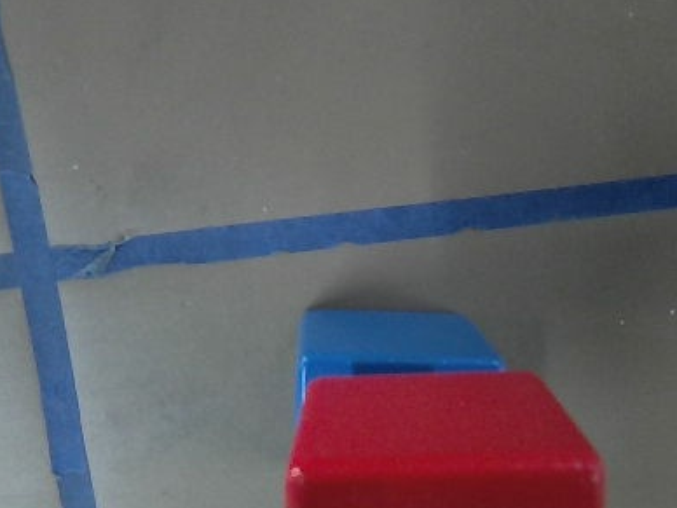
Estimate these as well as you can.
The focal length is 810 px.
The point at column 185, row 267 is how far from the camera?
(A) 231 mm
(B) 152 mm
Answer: A
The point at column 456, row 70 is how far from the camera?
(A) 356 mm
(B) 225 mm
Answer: B
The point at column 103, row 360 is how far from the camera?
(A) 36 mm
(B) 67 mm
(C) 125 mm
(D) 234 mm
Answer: D
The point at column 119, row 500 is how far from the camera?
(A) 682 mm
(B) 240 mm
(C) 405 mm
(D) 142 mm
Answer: B
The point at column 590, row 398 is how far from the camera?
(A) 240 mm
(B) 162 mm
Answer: A
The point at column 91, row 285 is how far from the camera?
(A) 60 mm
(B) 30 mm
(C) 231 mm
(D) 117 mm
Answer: C
